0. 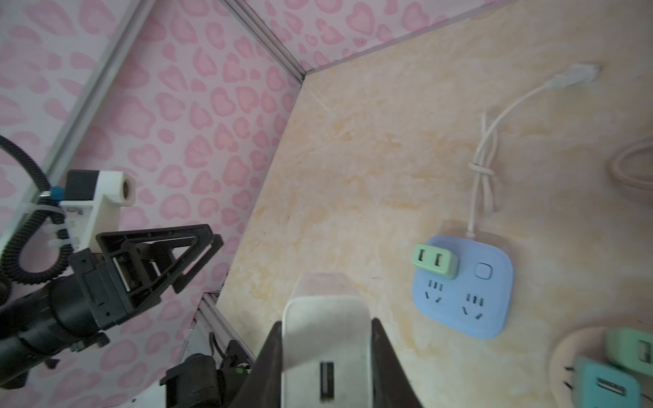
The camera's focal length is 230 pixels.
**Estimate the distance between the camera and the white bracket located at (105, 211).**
22.6 centimetres from the camera.

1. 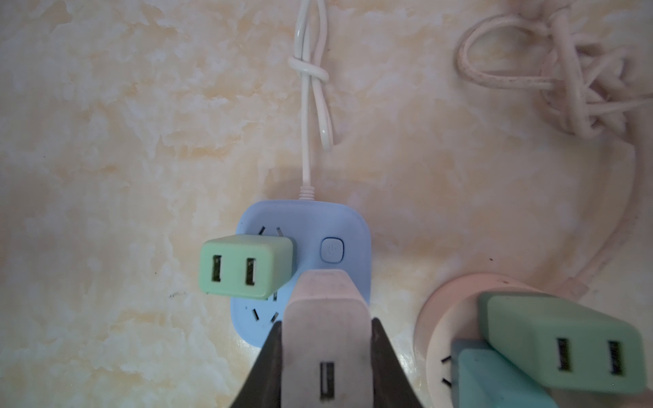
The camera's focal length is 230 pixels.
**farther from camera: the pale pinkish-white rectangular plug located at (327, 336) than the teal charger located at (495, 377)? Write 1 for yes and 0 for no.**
0

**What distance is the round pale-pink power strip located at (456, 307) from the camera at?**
Its depth is about 14.1 centimetres.

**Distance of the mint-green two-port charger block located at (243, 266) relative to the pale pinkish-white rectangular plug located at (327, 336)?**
It comes to 5.5 centimetres.

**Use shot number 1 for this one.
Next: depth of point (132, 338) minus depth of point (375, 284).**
3.0 centimetres, approximately.

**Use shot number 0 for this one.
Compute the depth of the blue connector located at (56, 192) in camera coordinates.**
It's 21.8 centimetres away.

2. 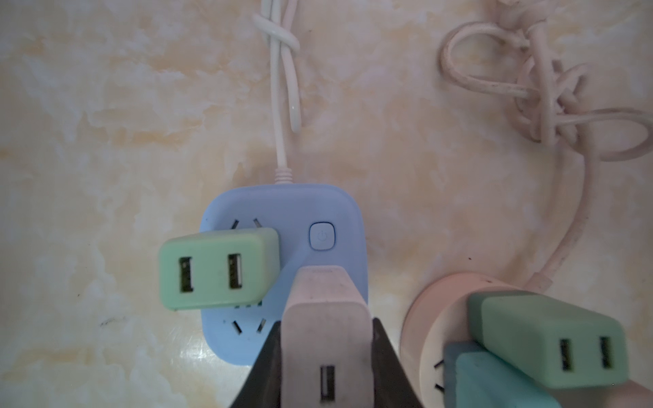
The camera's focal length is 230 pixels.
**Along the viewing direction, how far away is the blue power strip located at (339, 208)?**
13.3 centimetres, roughly.

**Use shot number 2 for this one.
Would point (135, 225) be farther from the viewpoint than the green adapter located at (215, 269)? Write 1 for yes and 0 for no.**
1

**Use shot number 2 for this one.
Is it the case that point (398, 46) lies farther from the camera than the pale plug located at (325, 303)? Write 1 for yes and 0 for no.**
1

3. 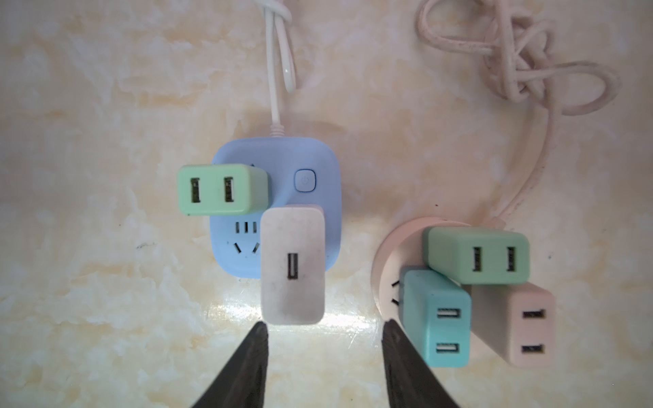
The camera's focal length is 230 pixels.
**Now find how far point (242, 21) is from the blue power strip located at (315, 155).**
About 13.0 centimetres apart.

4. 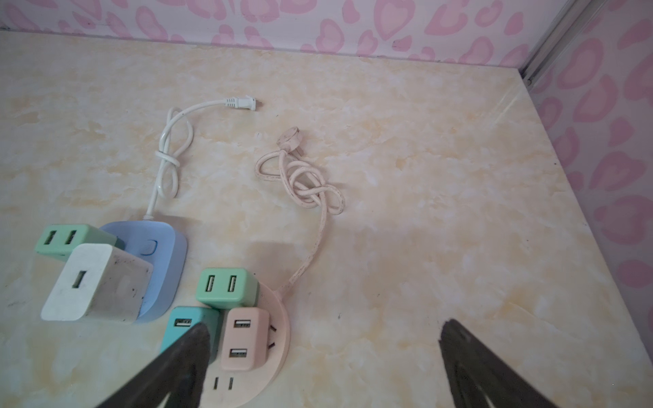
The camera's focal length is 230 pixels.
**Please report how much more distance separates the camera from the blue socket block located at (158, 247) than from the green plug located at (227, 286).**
Roughly 6.1 centimetres.

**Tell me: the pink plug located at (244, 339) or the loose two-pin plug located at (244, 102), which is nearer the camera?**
Going with the pink plug.

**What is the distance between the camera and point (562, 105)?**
40.8 centimetres from the camera.

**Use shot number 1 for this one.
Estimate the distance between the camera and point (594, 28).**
Around 16.3 centimetres.

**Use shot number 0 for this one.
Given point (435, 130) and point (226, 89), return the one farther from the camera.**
Looks like point (226, 89).

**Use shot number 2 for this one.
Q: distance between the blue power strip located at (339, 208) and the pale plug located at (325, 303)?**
It's about 6.2 centimetres.

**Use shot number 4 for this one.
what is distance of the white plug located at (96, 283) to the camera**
The camera is 17.8 centimetres from the white plug located at (96, 283).

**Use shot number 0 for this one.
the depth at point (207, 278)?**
That's 69.4 centimetres.

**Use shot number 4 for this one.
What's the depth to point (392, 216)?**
Maybe 30.0 centimetres.

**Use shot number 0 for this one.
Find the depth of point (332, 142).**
Estimated at 54.6 centimetres.

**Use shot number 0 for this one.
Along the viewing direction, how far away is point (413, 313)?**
Its depth is about 31.6 centimetres.

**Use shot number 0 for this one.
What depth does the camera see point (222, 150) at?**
It's roughly 67.1 centimetres from the lens.

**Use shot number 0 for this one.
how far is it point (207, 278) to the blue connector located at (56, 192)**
I'd say 53.4 centimetres.

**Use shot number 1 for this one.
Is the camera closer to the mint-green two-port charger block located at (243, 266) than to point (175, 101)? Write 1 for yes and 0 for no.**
1

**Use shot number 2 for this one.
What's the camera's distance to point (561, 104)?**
Maybe 16.8 centimetres.

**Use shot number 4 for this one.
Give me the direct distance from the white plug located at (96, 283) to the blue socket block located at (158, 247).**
My estimate is 7.1 centimetres.

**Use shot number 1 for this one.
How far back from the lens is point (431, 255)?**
The depth is 17.1 centimetres.

